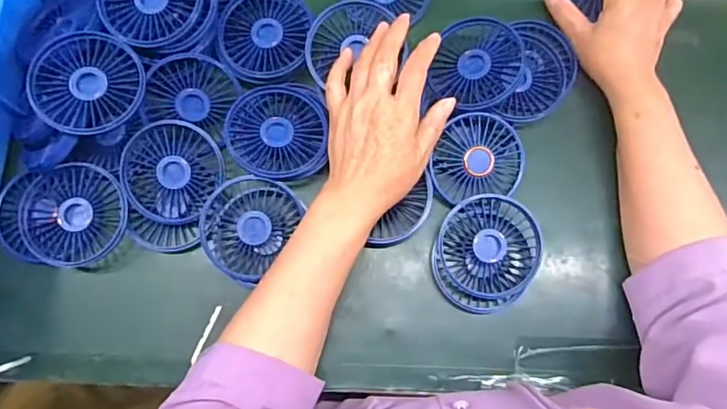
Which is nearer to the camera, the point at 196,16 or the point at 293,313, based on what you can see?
the point at 293,313

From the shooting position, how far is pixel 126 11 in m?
0.45

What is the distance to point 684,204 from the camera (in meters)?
0.44

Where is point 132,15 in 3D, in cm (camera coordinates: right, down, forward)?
(-19.8, -16.2, 44.8)

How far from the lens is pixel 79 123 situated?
1.407 feet

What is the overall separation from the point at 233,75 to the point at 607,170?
1.159 ft

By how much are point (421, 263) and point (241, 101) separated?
216mm

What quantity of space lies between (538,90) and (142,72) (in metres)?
0.35

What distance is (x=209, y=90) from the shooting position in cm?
47.2

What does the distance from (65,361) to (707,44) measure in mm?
665

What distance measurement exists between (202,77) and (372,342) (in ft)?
0.91

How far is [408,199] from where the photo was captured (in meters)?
0.46

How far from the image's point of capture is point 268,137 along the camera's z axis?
461 mm

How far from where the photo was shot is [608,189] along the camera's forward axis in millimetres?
484

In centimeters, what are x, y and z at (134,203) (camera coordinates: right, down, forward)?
(-20.0, -0.1, 45.8)

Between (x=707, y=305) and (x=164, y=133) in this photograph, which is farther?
(x=164, y=133)

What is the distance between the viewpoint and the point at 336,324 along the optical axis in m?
0.46

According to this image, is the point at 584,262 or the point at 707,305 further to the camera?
the point at 584,262

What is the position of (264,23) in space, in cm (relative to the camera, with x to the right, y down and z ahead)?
(-9.1, -16.8, 48.4)

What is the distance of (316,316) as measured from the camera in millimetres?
421

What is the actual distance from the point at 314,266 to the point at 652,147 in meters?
0.30
